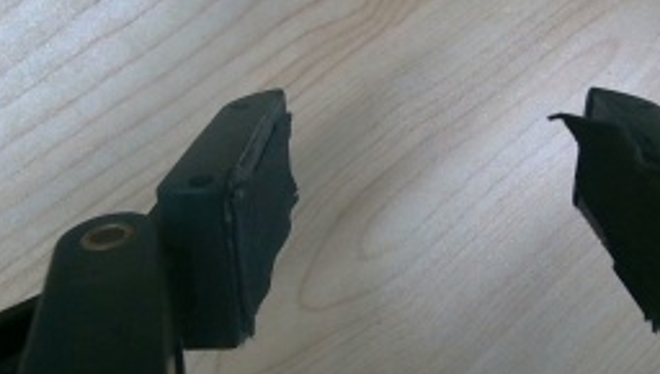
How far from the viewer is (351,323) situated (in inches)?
6.38

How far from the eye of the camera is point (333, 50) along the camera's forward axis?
160 millimetres

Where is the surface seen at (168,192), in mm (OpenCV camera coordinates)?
(-21, 0, 76)

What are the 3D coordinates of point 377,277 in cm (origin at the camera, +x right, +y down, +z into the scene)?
(1.4, 2.6, 16.2)

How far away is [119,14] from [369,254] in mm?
96

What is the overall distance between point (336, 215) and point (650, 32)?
0.116 m

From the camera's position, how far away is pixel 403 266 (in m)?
0.163

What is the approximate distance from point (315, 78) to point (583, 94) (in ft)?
0.272

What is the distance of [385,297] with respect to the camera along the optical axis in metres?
0.163

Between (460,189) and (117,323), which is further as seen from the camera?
(460,189)

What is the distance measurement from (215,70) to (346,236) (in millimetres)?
59

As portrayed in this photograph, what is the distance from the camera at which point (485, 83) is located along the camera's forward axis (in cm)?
16.3

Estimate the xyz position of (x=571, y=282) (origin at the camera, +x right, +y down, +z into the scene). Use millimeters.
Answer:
(74, 29, 166)

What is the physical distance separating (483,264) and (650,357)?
6.3 cm

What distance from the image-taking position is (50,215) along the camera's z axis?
157 millimetres

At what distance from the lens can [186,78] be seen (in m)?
0.158

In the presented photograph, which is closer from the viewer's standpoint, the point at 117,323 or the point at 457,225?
the point at 117,323

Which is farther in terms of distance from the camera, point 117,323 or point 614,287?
point 614,287

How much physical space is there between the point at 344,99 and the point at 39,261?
91 mm

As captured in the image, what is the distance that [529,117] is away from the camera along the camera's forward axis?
0.164 metres

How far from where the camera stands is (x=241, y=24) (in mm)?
158
